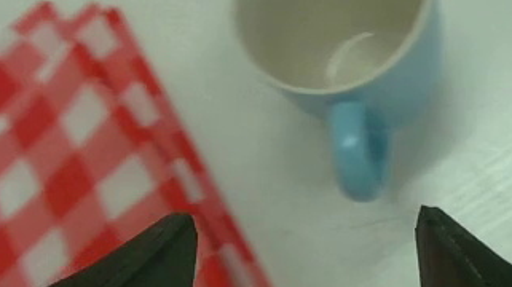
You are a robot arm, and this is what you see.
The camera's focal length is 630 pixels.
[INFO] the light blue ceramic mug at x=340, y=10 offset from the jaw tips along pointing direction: 171 mm.
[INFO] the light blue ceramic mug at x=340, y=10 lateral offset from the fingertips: Right: 13 mm.
